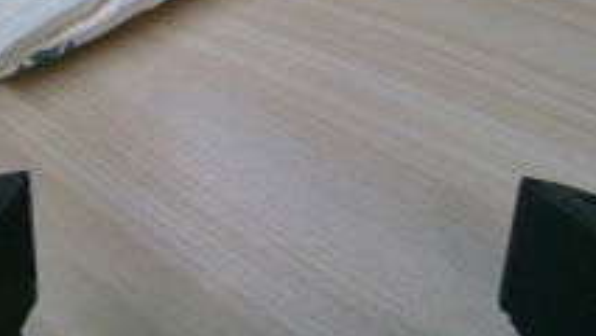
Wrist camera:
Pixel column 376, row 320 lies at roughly 5.0 inches from the camera.
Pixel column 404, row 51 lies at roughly 6.6 inches from the camera.
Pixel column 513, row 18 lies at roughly 6.8 inches from the camera.
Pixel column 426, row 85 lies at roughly 6.4 inches from the camera.
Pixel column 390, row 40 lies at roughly 6.7 inches from the camera.
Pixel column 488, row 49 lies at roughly 6.6 inches from the camera.
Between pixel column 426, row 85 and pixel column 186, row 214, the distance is 2.7 inches.
